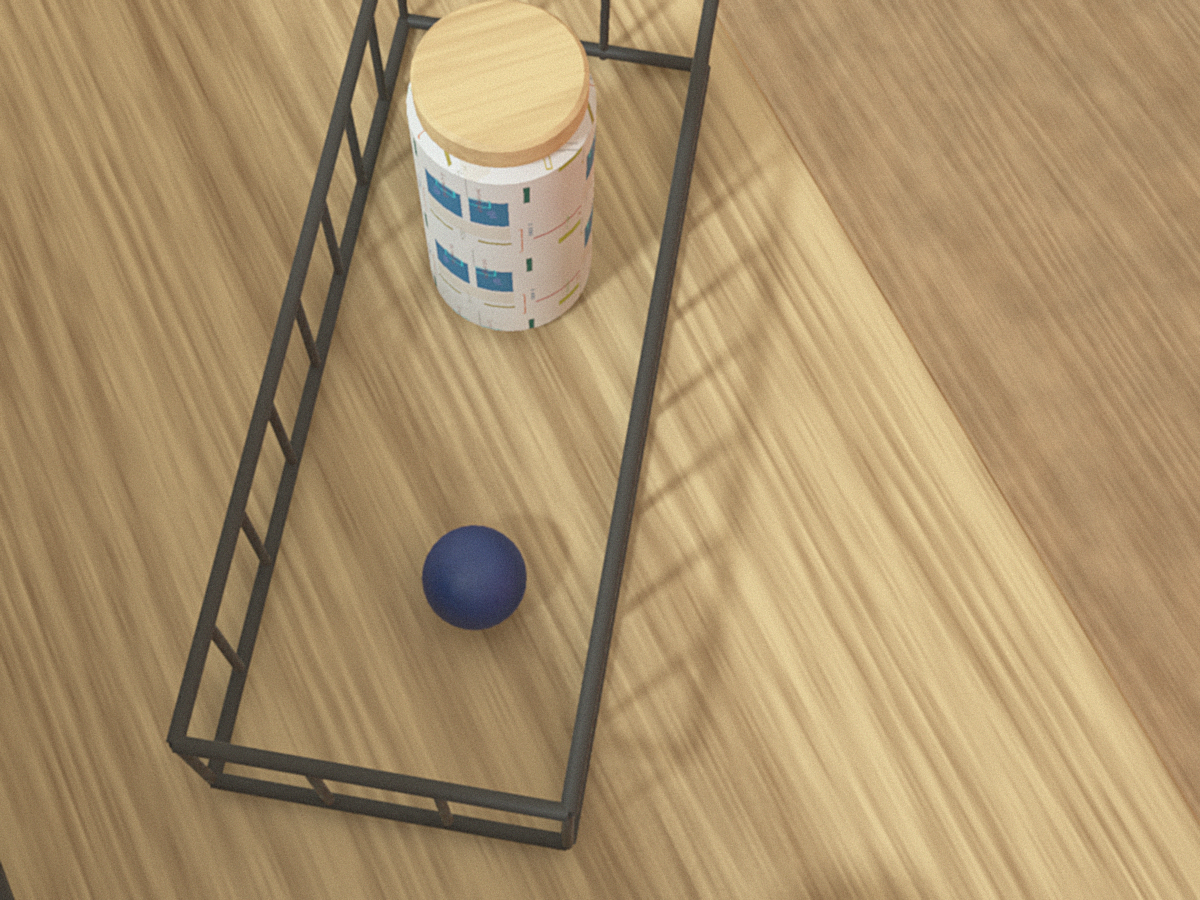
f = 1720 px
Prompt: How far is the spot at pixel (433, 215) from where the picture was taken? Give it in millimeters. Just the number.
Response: 690

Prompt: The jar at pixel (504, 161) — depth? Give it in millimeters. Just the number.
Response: 629

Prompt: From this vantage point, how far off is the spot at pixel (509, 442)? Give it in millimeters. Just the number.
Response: 745

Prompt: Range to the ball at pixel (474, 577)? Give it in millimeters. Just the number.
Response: 679

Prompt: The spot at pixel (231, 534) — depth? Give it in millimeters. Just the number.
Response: 645

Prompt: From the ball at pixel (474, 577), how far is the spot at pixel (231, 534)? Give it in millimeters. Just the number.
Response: 97

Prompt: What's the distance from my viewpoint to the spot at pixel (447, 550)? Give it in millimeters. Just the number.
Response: 686

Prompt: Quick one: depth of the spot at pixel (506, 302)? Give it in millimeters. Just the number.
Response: 731

